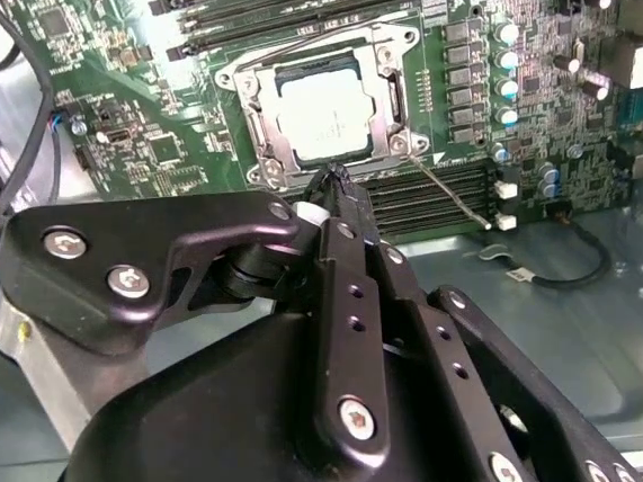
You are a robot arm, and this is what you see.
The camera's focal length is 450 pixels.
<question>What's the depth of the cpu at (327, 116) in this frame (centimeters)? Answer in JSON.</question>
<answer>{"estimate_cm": 22.9}</answer>
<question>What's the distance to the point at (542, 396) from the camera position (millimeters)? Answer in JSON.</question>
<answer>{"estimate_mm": 99}</answer>
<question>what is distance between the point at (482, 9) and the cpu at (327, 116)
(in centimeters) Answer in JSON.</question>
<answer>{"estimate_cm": 8.9}</answer>
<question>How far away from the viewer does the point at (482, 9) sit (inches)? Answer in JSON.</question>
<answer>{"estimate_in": 8.2}</answer>
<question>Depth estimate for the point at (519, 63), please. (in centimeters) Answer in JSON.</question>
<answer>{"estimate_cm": 22.2}</answer>
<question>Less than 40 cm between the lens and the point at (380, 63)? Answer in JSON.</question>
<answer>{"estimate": true}</answer>
